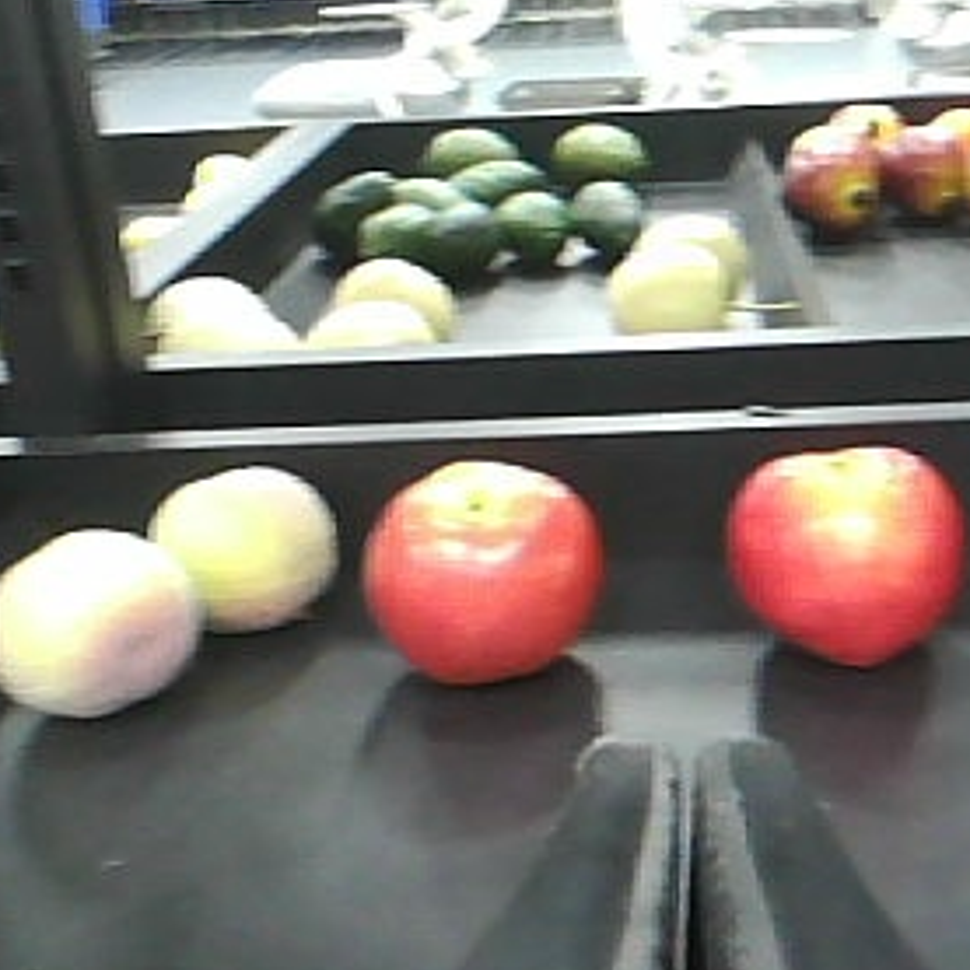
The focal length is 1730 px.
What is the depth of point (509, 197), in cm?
143.2
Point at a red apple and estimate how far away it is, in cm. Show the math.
Location: (485, 558)
Edge pixels: (403, 650), (566, 487)
Size in the image = √((566 − 403)² + (650 − 487)²) = 231 px
True size ≈ 9.7 cm
Depth = focal length × true size ÷ size in the image = 1730 × 9.7 ÷ 231 = 72.6 cm
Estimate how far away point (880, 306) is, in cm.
120.0
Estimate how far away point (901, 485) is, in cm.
72.2
